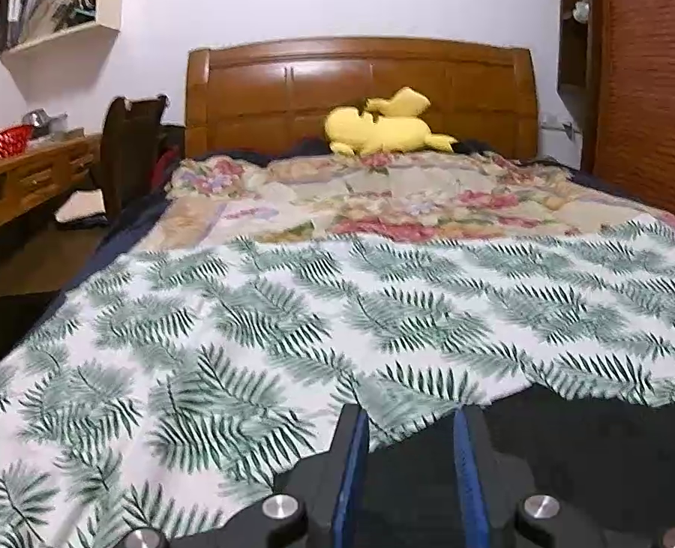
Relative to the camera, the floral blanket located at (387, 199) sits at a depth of 128.1 centimetres.
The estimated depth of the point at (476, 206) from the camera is 115.3 centimetres.
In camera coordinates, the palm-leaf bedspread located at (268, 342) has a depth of 55.2 centimetres.
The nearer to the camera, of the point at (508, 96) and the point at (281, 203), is the point at (281, 203).
